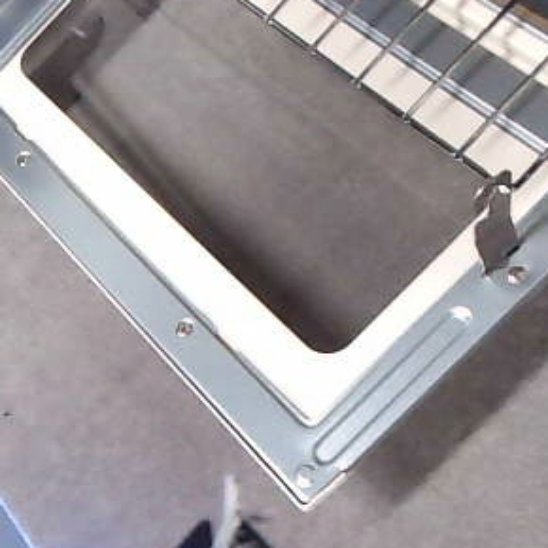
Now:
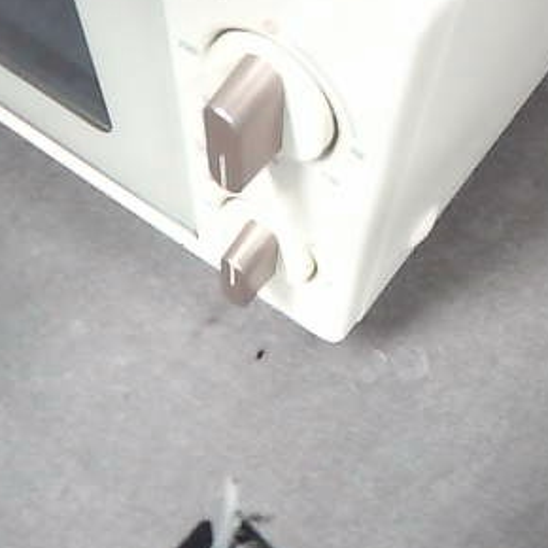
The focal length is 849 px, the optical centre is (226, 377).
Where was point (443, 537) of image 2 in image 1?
out of view
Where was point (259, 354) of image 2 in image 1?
out of view
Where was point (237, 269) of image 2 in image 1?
out of view
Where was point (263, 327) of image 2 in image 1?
out of view
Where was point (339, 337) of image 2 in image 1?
out of view
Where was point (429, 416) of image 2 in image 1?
out of view
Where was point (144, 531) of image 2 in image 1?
out of view
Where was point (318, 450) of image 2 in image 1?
out of view
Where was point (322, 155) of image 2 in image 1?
out of view
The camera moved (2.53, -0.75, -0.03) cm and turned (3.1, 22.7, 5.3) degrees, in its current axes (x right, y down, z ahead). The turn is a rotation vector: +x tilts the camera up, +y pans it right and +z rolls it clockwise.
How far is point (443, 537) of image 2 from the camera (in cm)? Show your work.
Match in image 1: out of view, so can't triangulate
Estimated depth ≈ 31.7 cm
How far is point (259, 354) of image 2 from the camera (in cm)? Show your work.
Match in image 1: out of view, so can't triangulate
Estimated depth ≈ 34.4 cm
